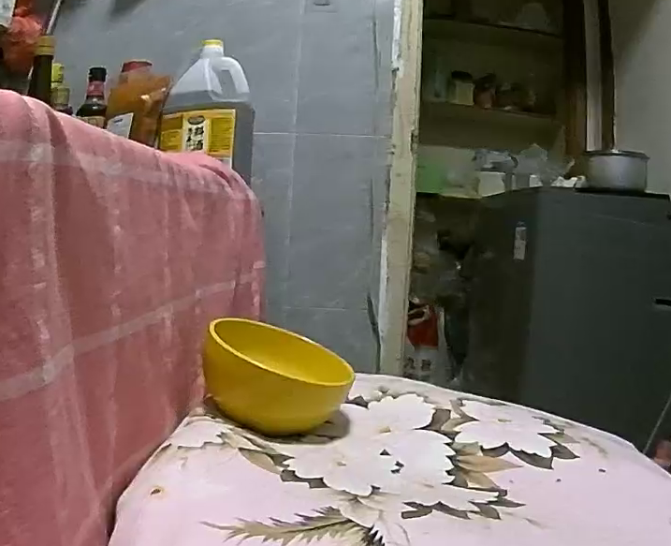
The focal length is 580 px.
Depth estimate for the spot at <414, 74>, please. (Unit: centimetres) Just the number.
97.0
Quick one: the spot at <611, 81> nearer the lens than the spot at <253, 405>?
No.
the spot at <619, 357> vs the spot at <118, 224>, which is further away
spot at <619, 357>
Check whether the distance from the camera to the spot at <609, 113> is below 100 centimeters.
No.
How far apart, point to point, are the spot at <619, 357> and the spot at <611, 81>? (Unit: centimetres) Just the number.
121.5
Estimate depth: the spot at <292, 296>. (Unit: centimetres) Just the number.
97.0
